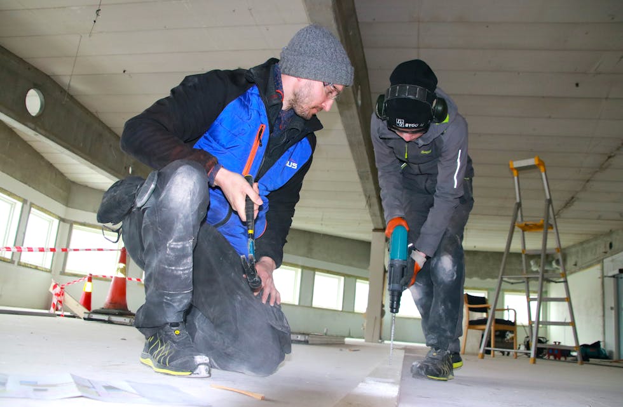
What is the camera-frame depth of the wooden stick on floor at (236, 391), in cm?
108.6
